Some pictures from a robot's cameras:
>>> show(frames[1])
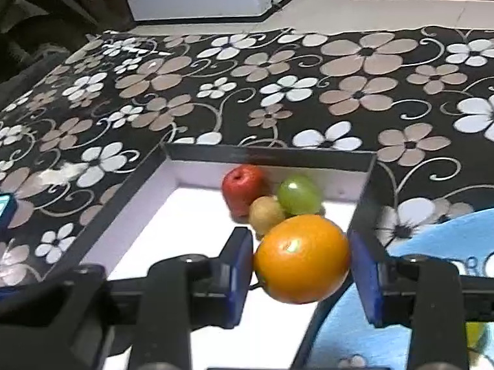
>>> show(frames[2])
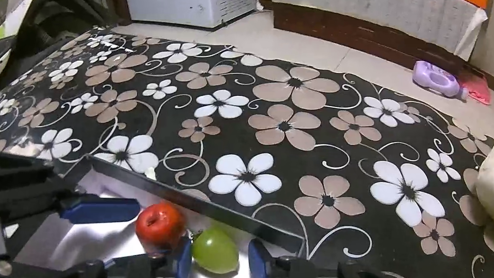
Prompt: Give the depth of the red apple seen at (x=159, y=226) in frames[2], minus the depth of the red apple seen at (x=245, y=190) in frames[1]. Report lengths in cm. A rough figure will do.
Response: -15 cm

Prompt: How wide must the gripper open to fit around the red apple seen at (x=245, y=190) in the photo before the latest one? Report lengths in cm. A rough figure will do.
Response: 3 cm

